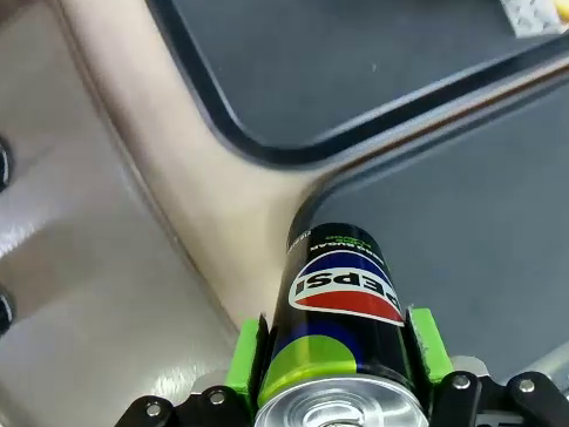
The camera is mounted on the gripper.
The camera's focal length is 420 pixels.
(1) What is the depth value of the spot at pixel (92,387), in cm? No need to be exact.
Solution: 32 cm
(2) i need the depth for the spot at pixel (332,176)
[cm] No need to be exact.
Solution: 28 cm
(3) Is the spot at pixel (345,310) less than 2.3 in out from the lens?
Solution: no
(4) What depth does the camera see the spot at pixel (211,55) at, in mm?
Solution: 248 mm
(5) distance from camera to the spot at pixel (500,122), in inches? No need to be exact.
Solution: 10 in
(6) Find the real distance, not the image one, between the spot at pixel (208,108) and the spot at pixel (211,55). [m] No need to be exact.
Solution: 0.03 m
